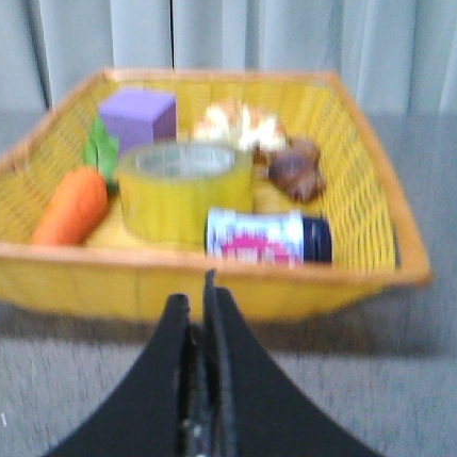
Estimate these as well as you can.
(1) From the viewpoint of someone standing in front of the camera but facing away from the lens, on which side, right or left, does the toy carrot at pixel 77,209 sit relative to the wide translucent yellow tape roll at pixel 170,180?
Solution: left
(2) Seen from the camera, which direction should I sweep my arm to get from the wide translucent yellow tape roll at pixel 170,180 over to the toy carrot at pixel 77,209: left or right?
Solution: left
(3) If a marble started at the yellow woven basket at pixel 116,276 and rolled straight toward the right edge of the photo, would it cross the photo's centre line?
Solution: yes
